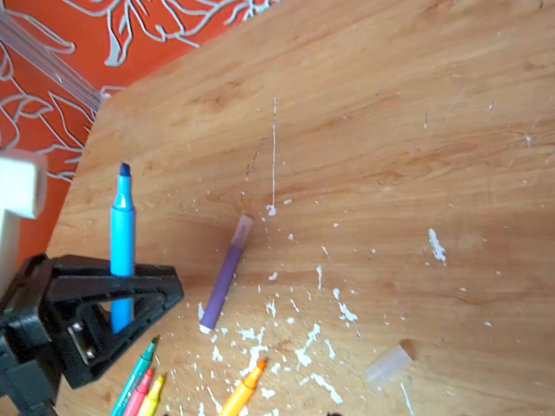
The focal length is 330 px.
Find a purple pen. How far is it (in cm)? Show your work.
Position in the image: (210, 316)
Edges: (204, 333), (248, 217)
Apparent size = √((248 − 204)² + (333 − 217)²) = 124 px
Real size ≈ 13.4 cm
Distance = focal length × real size ÷ apparent size = 330 × 13.4 ÷ 124 = 35.7 cm
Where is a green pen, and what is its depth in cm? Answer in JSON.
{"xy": [145, 358], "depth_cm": 40.2}
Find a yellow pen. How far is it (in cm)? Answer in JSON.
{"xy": [148, 407], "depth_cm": 37.1}
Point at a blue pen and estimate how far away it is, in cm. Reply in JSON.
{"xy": [122, 209], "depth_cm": 20.2}
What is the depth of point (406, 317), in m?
0.265
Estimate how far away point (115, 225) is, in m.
0.205
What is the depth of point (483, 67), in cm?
30.1
